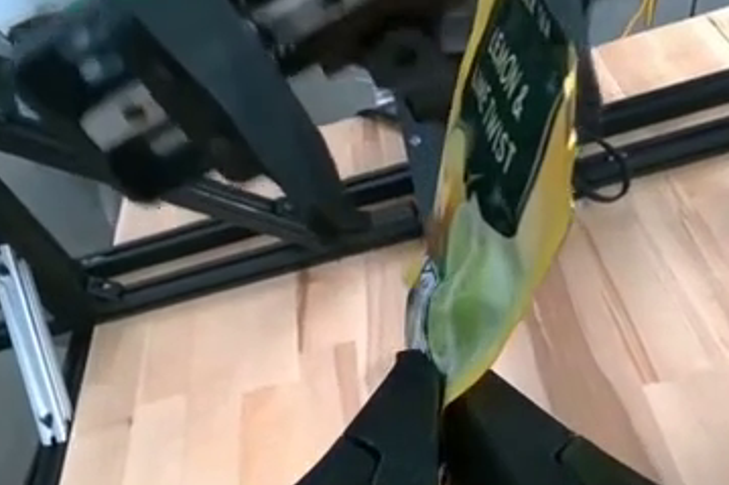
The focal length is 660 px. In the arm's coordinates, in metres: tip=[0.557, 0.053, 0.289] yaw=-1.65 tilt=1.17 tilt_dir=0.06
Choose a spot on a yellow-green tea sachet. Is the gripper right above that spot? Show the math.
Yellow-green tea sachet: at (498, 143)
Where the gripper would land: (444, 376)
Offset right in the image ≈ 0.017 m
Offset up in the image ≈ 0.015 m
Image right, in the arm's axes = (cos(yaw), sin(yaw)) = (cos(-1.65), sin(-1.65)) = (-0.079, -0.997)
Image up, in the arm's axes = (-sin(yaw), cos(yaw)) = (0.997, -0.079)
Move = offset right × image right + offset up × image up = 0.017 × (-0.079, -0.997) + 0.015 × (0.997, -0.079) = (0.014, -0.018) m
Goal = tip + move = (0.557, 0.053) + (0.014, -0.018) = (0.571, 0.035) m
Length of the move = √(0.014² + (-0.018)²) = 0.023 m
Lined up (within 0.02 m)? 0.023 ≥ 0.02, so no
